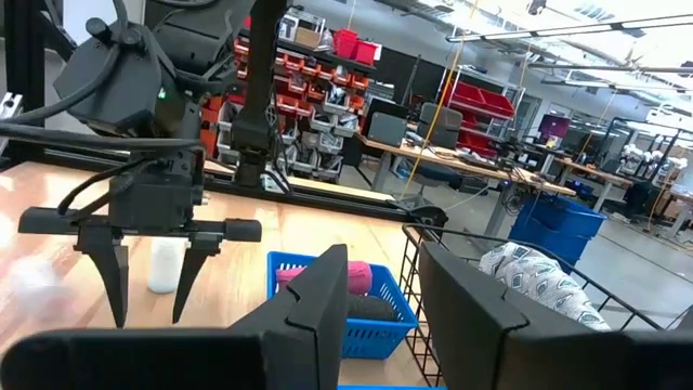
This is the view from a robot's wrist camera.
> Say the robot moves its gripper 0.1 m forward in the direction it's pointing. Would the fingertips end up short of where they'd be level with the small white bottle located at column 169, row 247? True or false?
True
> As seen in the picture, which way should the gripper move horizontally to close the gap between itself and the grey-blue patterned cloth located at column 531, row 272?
right
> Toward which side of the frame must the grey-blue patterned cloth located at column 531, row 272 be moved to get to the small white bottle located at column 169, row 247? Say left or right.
left
